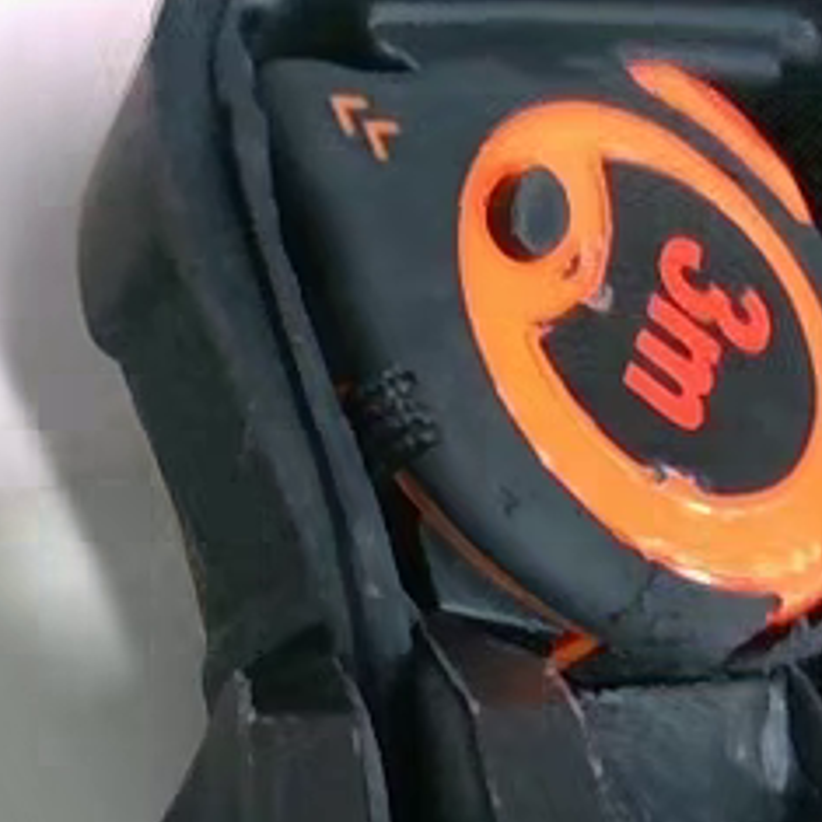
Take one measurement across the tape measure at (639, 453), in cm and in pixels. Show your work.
True span ≈ 5.3 cm
Opposite edges: (496, 64), (717, 665)
Span in pixels = √((717 - 496)² + (665 - 64)²) = 640 px
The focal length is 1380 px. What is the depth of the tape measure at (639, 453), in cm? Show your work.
Distance = focal length · true span / span in pixels = 1380 · 5.3 / 640 = 11.4 cm
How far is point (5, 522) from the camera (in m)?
0.137
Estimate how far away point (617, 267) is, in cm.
10.8
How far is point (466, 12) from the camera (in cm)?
11.7
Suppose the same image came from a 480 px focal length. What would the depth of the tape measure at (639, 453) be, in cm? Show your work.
Distance = focal length · true span / span in pixels = 480 · 5.3 / 640 = 4.0 cm
